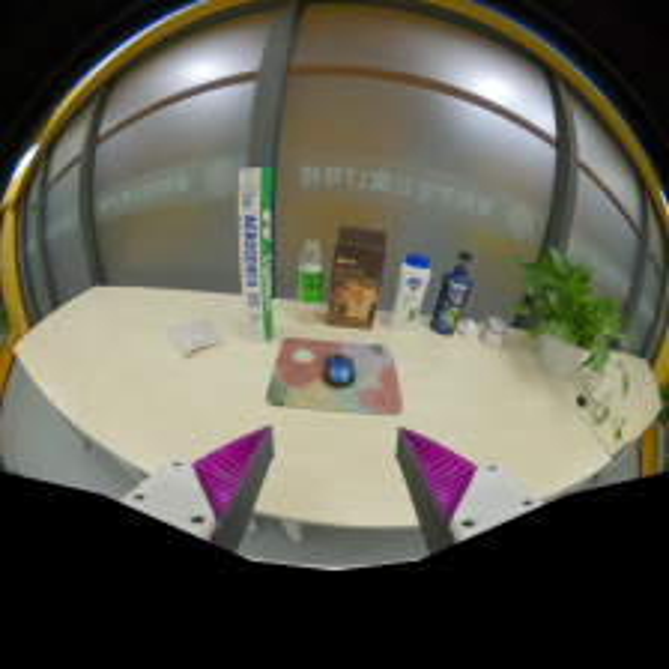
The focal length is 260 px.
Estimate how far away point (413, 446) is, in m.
0.133
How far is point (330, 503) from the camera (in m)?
0.312
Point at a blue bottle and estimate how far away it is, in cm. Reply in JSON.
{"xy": [455, 288], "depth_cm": 60.9}
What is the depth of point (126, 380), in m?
0.433
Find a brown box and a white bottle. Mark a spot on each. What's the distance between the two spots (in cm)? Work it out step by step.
Brown box: at (359, 261), depth: about 57.4 cm
White bottle: at (413, 276), depth: about 59.8 cm
Difference across the image: about 13.5 cm
Depth difference = 59.8 - 57.4 = 2.4 cm
Straight-line distance = sqrt(difference across the image^2 + depth difference^2) = sqrt(13.5^2 + 2.4^2) = 13.7 cm
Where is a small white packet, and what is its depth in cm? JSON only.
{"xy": [189, 338], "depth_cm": 53.9}
